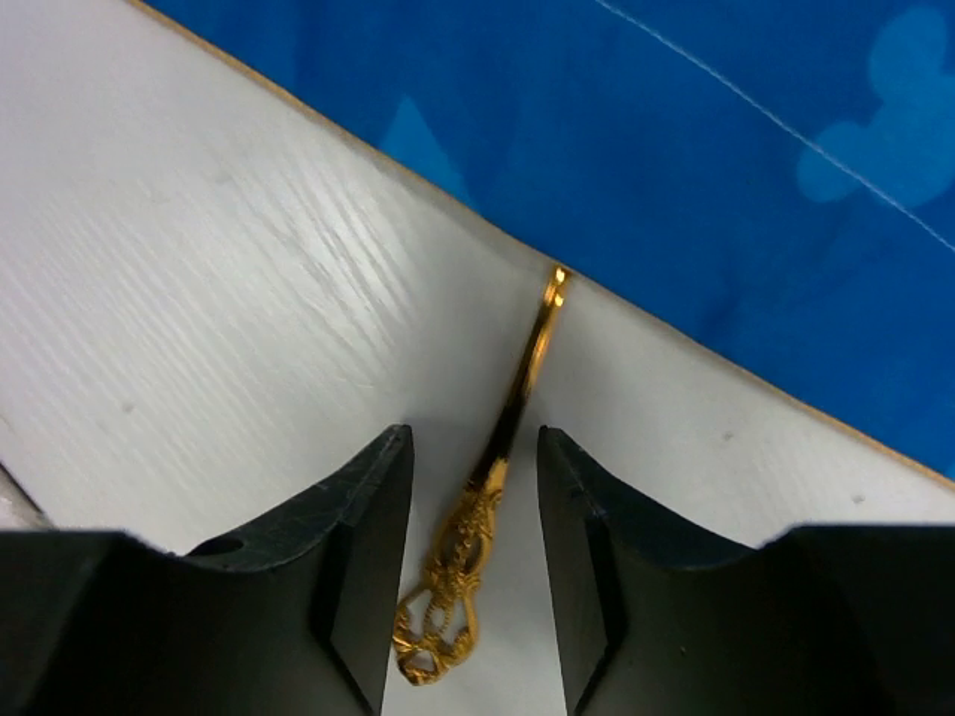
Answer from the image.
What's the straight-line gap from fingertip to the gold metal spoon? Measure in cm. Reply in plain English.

approx 3.5 centimeters

